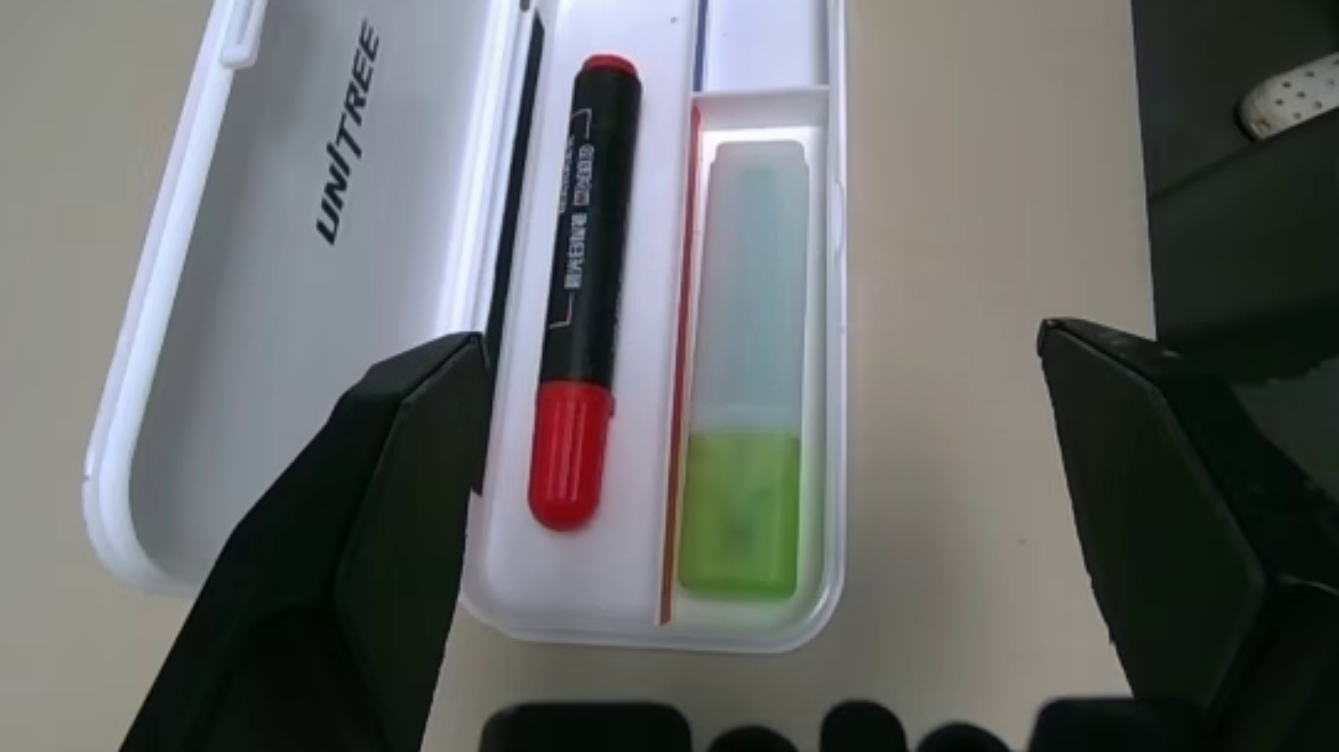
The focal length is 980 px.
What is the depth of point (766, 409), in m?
0.228
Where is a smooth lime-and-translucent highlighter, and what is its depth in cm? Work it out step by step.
Position in the image: (746, 397)
Edges: (736, 602), (749, 142)
Size in pixels = sqrt((749 - 736)^2 + (602 - 142)^2) = 460 px
Physical size: about 11.6 cm
Depth = focal length * physical size / size in pixels = 980 * 11.6 / 460 = 24.7 cm
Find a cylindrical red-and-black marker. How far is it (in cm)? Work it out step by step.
Position in the image: (582, 288)
Edges: (551, 289), (620, 297)
Size in pixels = sqrt((620 - 551)^2 + (297 - 289)^2) = 69 px
Physical size: about 1.7 cm
Depth = focal length * physical size / size in pixels = 980 * 1.7 / 69 = 24.1 cm
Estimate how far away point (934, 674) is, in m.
0.203
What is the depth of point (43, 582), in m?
0.240
